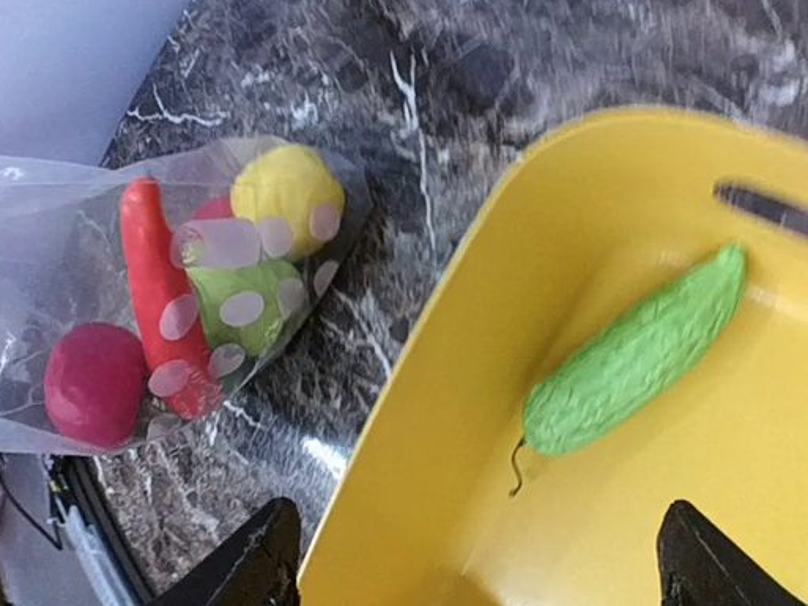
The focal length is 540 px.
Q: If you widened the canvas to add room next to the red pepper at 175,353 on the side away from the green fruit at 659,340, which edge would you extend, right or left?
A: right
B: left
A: B: left
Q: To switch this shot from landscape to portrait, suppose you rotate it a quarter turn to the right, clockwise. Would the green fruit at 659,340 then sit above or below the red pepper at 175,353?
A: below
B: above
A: A: below
